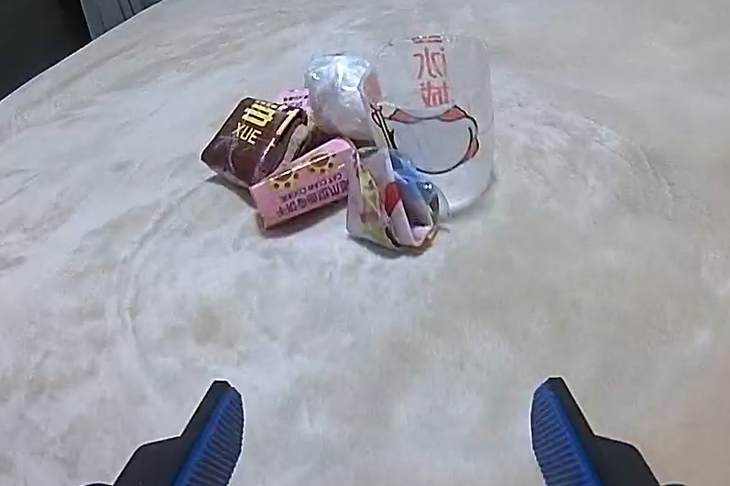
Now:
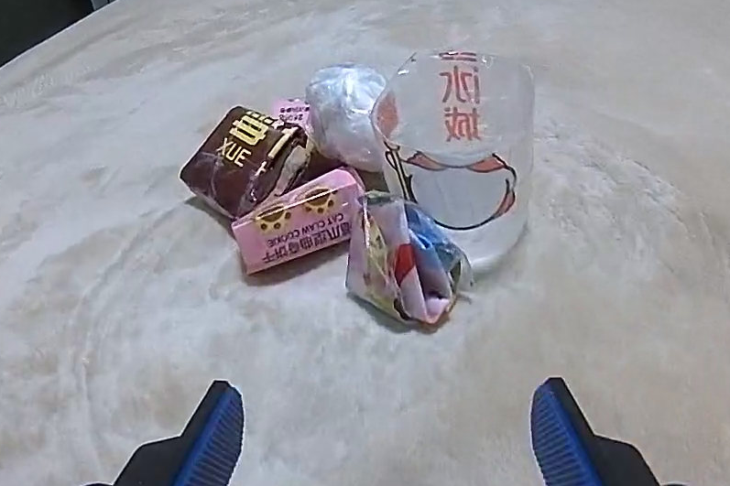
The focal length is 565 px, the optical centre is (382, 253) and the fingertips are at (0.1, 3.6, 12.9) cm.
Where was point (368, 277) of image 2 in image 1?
[364, 216]
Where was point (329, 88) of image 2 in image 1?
[323, 73]
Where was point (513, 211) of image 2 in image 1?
[479, 157]
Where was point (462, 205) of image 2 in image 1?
[436, 151]
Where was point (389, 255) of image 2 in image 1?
[380, 194]
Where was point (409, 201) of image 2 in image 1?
[393, 150]
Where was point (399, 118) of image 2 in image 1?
[382, 89]
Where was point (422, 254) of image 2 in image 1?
[406, 190]
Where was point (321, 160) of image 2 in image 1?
[320, 135]
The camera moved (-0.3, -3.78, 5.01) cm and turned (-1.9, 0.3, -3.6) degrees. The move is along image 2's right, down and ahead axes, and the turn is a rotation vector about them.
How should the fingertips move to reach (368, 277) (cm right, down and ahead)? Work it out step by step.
Match in image 1: (364, 216)
Lens distortion: small
Corrected for the turn = (364, 216) rotated by (1.9, -0.3, 3.6) degrees = (364, 196)
Disparity in y = 196 − 277 = -81 px
Pixels from centre = 196 − 253 = -57 px
Depth = (focal length × move down − pixels from centre × move ahead) / disparity = (565 × (-3.78) − (-57) × 5.01) / (-81) = (-2135.7 − (-285.57)) / (-81) = -1850.13 / (-81) = 22.8 cm
Right of the camera = (x − centre x) × depth / focal length = (368 − 382) × 22.8 / 565 = -0.6 cm
Down from the camera = (y − centre y) × depth / focal length = (277 − 253) × 22.8 / 565 = 1.0 cm
From the fingertips = (right, down, depth) − fingertips = (-0.6, 1.0, 22.8) − (0.1, 3.6, 12.9) = (-0.7, -2.6, 9.9) cm
Between the fingers? no
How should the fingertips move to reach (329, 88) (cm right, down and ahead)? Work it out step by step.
Match in image 1: (323, 73)
Lens distortion: too large to triangulate
Estimated depth ≈ 26.0 cm
Right of the camera ≈ -2.5 cm
Down from the camera ≈ -7.9 cm
From the fingertips = (right, down, depth) − fingertips = (-2.5, -7.9, 26.0) − (0.1, 3.6, 12.9) = (-2.6, -11.5, 13.1) cm
Between the fingers? no
